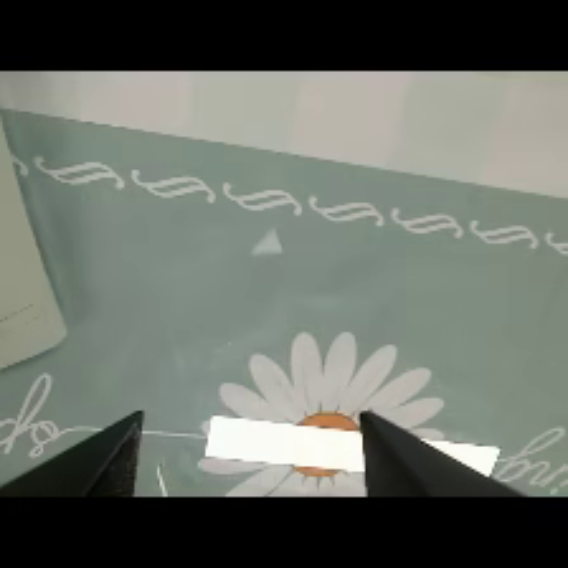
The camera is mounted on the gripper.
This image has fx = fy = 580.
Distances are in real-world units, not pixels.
- the spot at (313, 224) / the spot at (394, 366) distance: 0.079 m
- estimated depth of the spot at (323, 320): 0.256 m
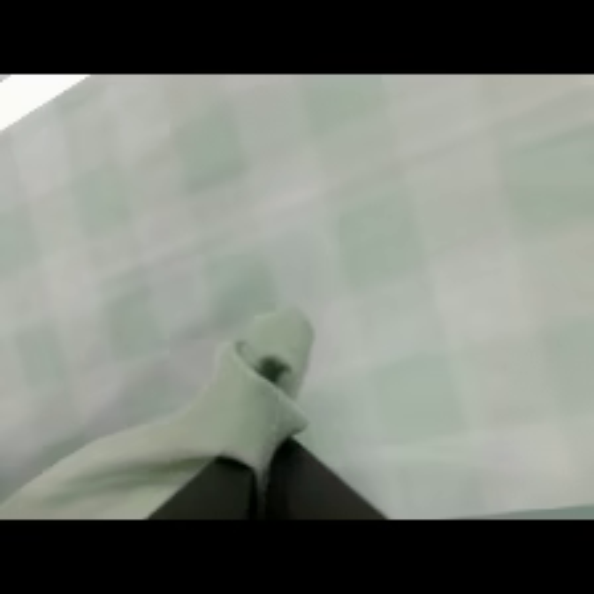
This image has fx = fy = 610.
- the spot at (579, 269) / the spot at (425, 338) distance: 0.069 m
- estimated depth of the spot at (78, 155): 0.369 m
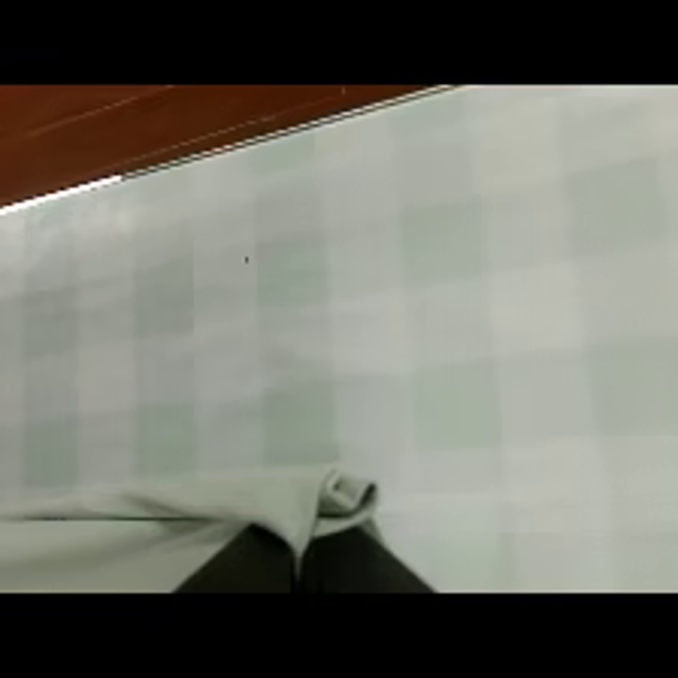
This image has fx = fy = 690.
- the spot at (298, 298) / the spot at (216, 180) distance: 0.087 m
- estimated depth of the spot at (267, 322): 0.362 m
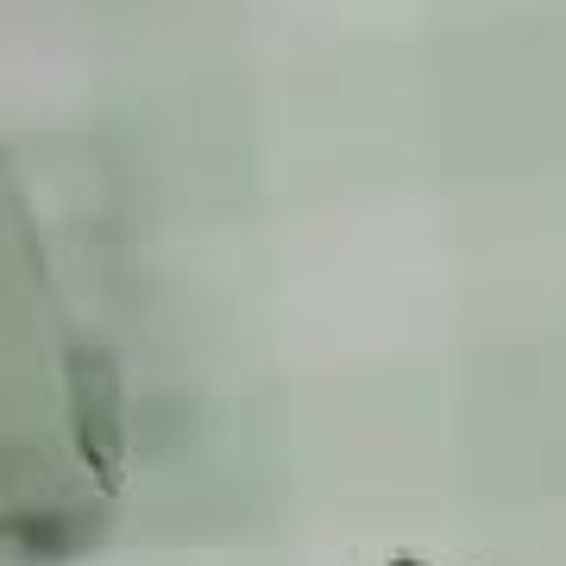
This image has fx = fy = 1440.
- the spot at (53, 462) / the spot at (97, 204) distance: 0.060 m
- estimated depth of the spot at (103, 418): 0.326 m
